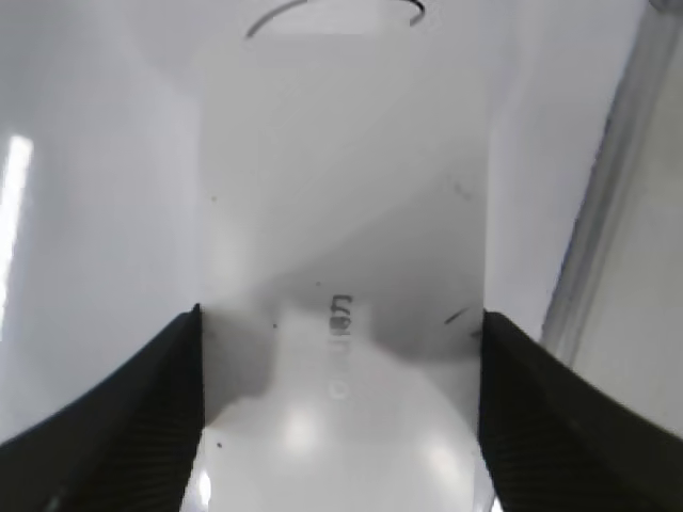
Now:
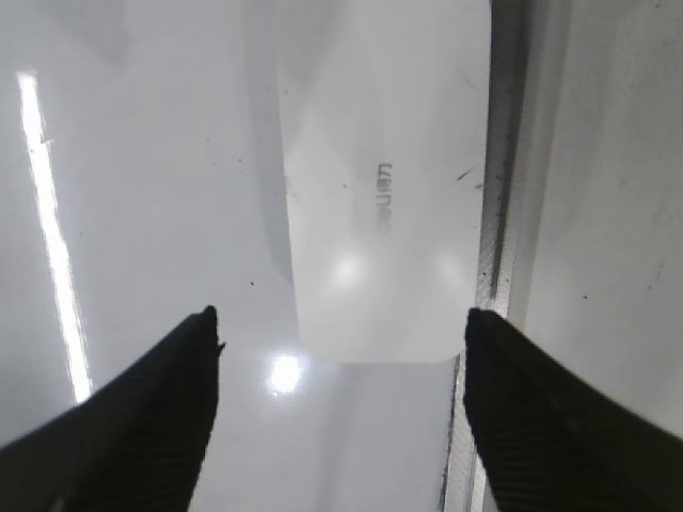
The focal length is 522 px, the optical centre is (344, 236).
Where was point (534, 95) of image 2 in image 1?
[624, 278]
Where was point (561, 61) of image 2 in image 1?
[643, 261]
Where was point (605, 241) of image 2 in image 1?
[652, 382]
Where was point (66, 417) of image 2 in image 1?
on the gripper
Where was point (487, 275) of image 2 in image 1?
hidden
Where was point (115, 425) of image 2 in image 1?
on the gripper
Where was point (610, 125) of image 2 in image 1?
[666, 306]
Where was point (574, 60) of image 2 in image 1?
[651, 262]
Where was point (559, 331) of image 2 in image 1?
hidden
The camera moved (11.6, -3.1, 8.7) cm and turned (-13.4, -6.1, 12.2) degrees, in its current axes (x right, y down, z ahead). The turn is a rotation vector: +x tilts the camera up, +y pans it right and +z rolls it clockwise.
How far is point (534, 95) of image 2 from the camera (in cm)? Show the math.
In image 1: (624, 278)
Lens distortion: small
Without the rotation = (624, 278) rotated by (13.4, 6.1, -12.2) degrees = (697, 82)
Disparity in x = 697 - 534 = 163 px
Pixels from centre = 697 - 344 = 353 px
Depth = (focal length * move right - pixels from centre * move ahead) / disparity = (522 * 11.6 - 353 * 8.7) / 163 = (6055.2 - 3071.1) / 163 = 2984.1 / 163 = 18.3 cm
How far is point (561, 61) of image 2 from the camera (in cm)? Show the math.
In image 1: (643, 261)
Lens distortion: small
Without the rotation = (643, 261) rotated by (13.4, 6.1, -12.2) degrees = (718, 58)
Disparity in x = 718 - 561 = 157 px
Pixels from centre = 718 - 344 = 374 px
Depth = (focal length * move right - pixels from centre * move ahead) / disparity = (522 * 11.6 - 374 * 8.7) / 157 = (6055.2 - 3253.8) / 157 = 2801.4 / 157 = 17.8 cm
